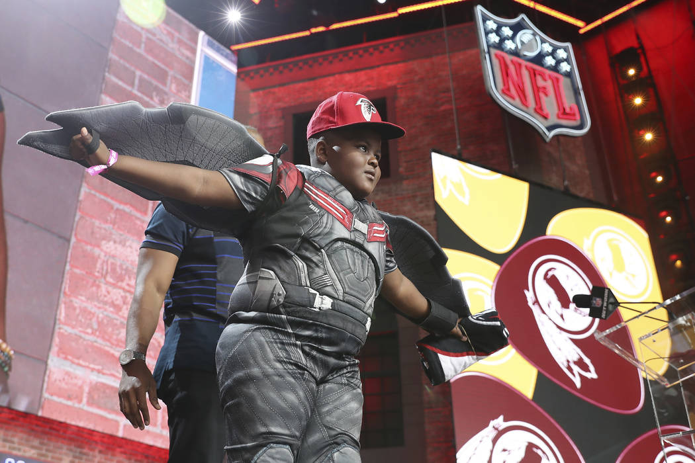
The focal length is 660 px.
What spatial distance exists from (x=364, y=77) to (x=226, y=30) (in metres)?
2.14

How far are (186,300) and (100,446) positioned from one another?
3284 mm

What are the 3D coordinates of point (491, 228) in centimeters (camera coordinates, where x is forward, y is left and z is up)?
(582, -127, 3)

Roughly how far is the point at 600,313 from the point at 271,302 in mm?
3166

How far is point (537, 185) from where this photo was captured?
6.45 meters

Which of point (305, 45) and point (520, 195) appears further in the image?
point (305, 45)

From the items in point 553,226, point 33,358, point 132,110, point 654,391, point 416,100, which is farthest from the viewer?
point 416,100

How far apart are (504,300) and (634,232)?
88.4 inches

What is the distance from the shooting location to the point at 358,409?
1.54m

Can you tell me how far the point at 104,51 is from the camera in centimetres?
497

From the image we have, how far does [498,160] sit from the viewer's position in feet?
28.8

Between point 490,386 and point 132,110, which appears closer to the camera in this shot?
point 132,110

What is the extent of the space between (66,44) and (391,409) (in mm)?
6398

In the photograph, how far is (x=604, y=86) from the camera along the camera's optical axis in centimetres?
972

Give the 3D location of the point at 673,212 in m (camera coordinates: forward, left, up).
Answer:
(8.48, -4.20, 0.24)

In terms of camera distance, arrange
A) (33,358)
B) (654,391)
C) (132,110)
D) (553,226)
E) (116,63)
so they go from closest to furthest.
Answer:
(132,110), (654,391), (33,358), (116,63), (553,226)

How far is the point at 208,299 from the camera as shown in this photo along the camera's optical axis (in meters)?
2.04

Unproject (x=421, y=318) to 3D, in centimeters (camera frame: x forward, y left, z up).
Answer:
(191, -22, -25)

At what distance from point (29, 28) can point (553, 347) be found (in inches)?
185

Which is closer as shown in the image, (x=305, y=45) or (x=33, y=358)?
(x=33, y=358)

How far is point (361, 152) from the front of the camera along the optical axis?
1.74 m

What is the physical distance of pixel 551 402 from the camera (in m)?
5.25

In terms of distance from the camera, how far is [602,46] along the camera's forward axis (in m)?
9.98
